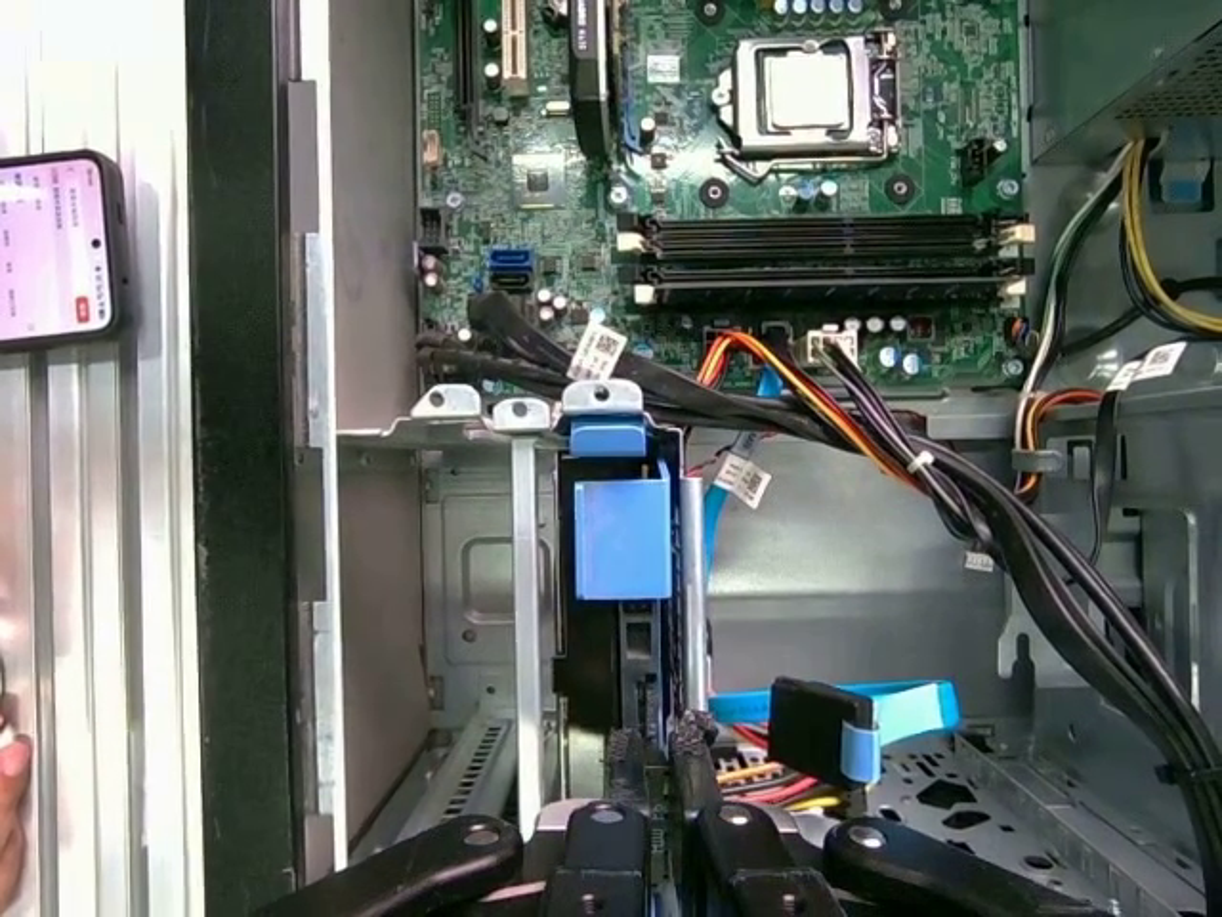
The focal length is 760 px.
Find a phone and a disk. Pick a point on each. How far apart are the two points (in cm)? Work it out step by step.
Phone: at (48, 249), depth ~ 31.4 cm
Disk: at (619, 572), depth ~ 16.6 cm
Gap across the image ~ 26.4 cm
Depth gap = 31.4 - 16.6 = 14.8 cm
Distance = sqrt(gap across the image**2 + depth gap**2) = sqrt(26.4**2 + 14.8**2) = 30.3 cm
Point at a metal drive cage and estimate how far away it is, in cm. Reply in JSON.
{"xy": [478, 572], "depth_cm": 32.2}
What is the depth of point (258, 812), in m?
0.151
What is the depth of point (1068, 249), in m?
0.295
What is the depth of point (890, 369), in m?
0.303
